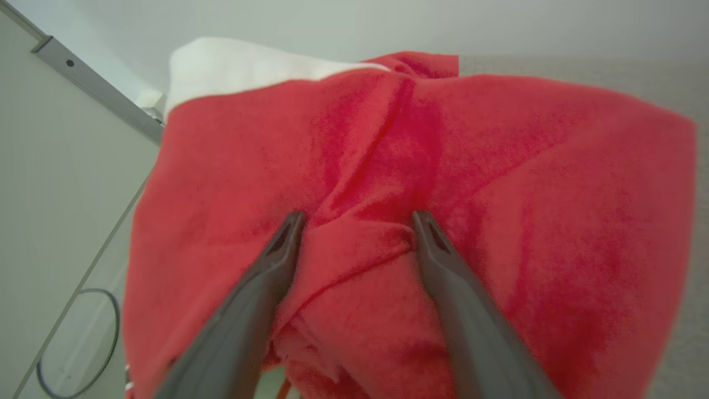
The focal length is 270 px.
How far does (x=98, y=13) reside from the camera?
0.400 meters

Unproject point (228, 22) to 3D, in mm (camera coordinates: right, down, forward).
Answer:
(-183, -271, 373)

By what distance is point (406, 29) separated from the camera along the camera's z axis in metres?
0.326

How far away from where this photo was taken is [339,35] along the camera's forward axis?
35.2 centimetres

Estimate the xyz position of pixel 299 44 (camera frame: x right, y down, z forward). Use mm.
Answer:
(-80, -238, 376)

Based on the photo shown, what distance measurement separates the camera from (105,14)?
400 mm

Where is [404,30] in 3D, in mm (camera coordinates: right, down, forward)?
(59, -226, 328)

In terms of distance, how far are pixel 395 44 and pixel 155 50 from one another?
1.347 ft

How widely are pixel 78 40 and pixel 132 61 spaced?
0.107 metres

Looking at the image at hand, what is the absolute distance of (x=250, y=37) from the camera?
1.255 feet

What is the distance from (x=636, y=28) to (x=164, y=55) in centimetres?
65.8

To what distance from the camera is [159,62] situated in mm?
463

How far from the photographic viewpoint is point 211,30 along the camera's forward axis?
38.8 centimetres

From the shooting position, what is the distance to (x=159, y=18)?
1.274 feet

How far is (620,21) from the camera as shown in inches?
10.24
